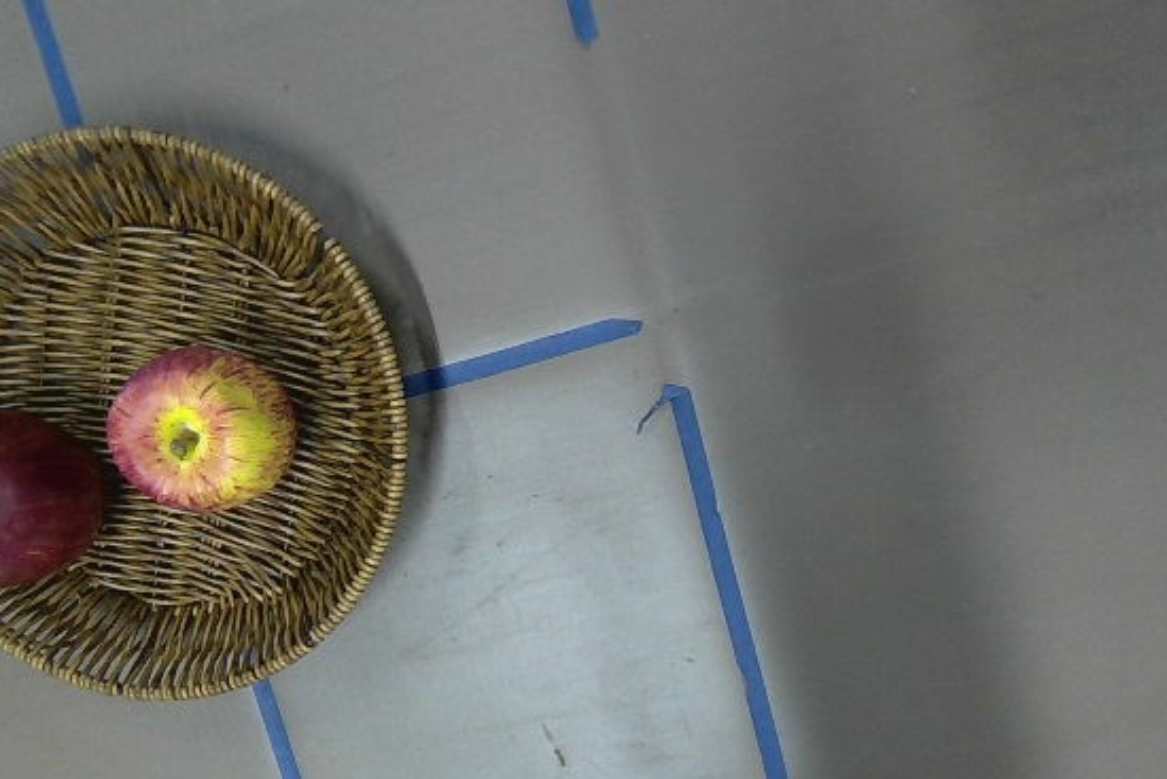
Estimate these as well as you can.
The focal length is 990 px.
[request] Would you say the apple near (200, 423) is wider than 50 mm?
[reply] yes
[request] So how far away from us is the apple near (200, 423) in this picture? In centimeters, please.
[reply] 38.6 cm
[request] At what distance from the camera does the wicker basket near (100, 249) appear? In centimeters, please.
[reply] 42.1 cm
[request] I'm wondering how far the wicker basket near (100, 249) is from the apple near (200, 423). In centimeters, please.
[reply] 10.3 cm
